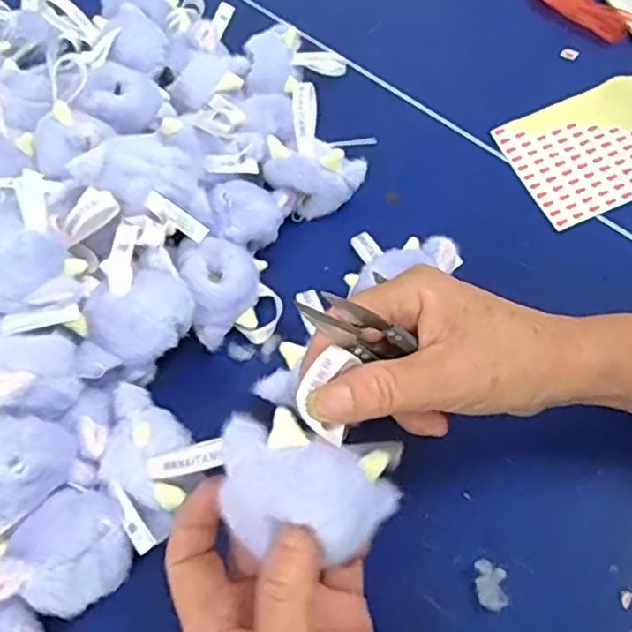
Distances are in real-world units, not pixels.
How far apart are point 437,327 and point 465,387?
27mm

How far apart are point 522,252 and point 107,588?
0.286 meters

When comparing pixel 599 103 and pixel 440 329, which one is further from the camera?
pixel 599 103

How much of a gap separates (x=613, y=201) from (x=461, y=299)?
200mm

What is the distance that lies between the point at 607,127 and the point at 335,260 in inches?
8.42

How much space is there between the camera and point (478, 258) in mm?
403

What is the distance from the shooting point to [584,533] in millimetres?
313

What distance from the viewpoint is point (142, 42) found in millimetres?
501

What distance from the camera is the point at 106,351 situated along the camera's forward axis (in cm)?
37.4

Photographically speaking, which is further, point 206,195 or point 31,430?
point 206,195

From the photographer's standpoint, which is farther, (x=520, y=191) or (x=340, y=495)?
(x=520, y=191)

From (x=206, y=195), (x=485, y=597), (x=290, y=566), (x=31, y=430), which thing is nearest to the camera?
(x=290, y=566)

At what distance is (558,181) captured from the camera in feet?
1.351

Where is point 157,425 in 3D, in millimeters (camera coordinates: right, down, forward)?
(-76, 53, 356)

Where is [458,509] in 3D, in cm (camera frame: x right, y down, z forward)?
(7.4, 9.9, 33.4)

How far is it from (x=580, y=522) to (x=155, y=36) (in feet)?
1.457

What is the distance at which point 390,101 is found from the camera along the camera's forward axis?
489 millimetres

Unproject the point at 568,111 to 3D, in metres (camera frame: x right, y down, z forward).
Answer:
(0.182, -0.148, 0.434)

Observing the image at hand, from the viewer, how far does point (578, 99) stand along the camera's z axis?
43.4 cm

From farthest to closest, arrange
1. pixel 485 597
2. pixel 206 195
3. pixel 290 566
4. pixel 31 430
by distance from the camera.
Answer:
pixel 206 195 → pixel 31 430 → pixel 485 597 → pixel 290 566

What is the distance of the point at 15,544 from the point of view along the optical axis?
0.342 m

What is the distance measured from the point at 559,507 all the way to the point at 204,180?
11.10 inches

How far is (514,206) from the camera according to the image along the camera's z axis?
41.1 cm
